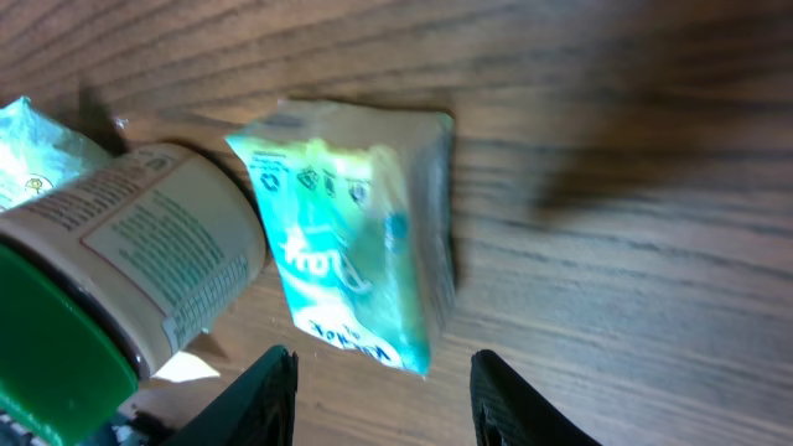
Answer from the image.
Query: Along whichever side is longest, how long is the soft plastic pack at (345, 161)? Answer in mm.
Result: 69
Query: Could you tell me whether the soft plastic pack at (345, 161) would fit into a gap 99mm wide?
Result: yes
